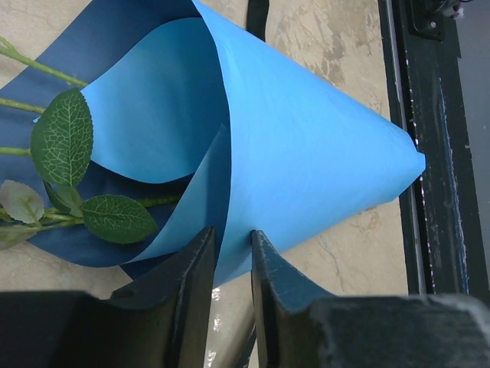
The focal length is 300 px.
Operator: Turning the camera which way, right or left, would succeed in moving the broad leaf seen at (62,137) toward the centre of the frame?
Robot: Left
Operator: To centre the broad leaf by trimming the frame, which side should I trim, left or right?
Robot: Right
